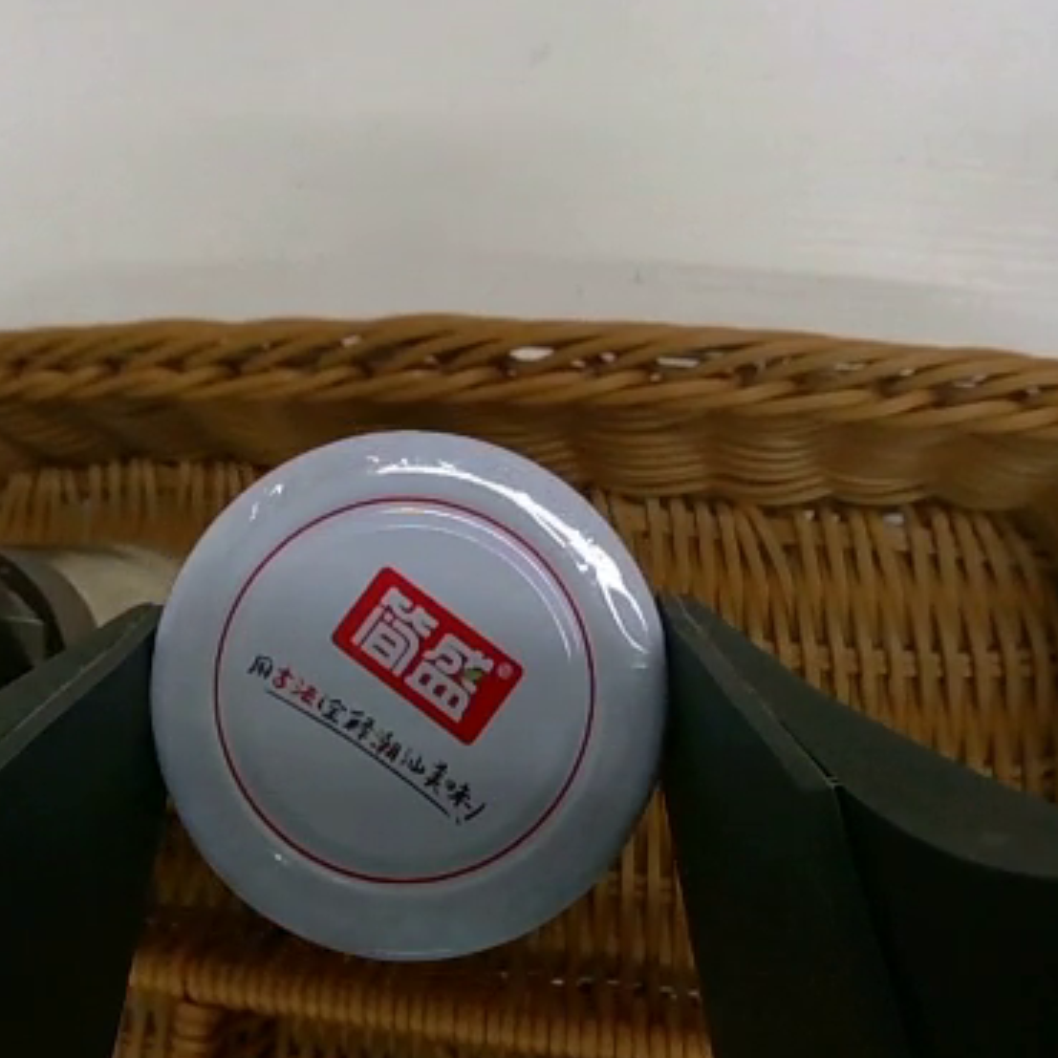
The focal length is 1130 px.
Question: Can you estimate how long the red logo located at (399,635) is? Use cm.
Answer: 2.0cm

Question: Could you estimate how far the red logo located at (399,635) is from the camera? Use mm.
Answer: 128mm

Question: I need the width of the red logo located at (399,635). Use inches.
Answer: 0.4in

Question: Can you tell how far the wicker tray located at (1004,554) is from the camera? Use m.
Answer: 0.244m

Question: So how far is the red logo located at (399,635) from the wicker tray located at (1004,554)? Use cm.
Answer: 17.1cm

